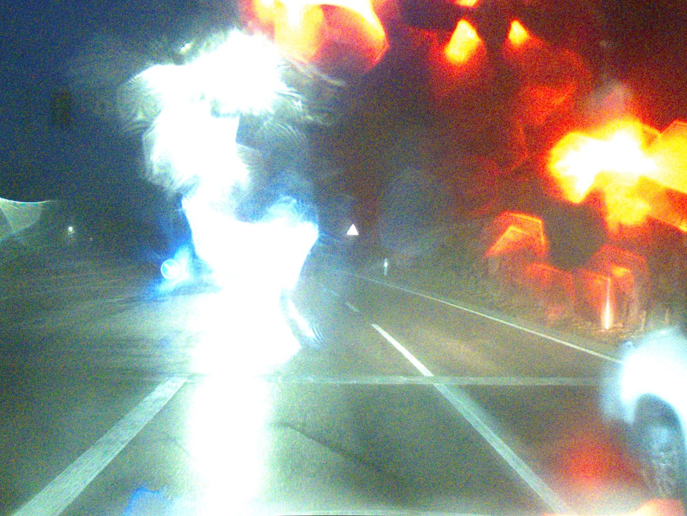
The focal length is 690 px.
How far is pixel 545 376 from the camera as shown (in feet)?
28.8

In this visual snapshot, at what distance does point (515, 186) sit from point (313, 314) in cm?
1705

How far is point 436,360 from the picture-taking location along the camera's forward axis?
973cm

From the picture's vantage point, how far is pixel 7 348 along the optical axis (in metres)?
10.6

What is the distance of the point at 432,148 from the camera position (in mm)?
44825

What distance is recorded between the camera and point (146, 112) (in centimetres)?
2335

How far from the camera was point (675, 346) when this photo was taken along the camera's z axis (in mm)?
4211

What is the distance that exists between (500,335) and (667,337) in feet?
28.8

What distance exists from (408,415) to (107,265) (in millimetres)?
18462

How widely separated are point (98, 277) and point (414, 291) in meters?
11.4

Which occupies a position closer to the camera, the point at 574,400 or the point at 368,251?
the point at 574,400

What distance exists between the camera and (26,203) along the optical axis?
43177 mm

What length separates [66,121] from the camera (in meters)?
23.5

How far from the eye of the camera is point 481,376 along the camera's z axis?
28.6ft

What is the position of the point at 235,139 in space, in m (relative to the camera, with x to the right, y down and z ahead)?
(-4.87, -5.09, 31.26)

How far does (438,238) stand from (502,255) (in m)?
7.87

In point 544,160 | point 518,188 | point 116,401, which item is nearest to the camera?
point 116,401

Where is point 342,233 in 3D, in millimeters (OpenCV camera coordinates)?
(-84, -1694, 50479)

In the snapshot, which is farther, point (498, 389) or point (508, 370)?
point (508, 370)

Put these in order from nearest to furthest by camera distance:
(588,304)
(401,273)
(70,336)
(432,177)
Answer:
(70,336), (588,304), (401,273), (432,177)

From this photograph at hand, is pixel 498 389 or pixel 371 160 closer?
pixel 498 389

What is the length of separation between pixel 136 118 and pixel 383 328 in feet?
43.3

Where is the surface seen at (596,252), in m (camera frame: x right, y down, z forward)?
(5.33, -0.11, 14.70)
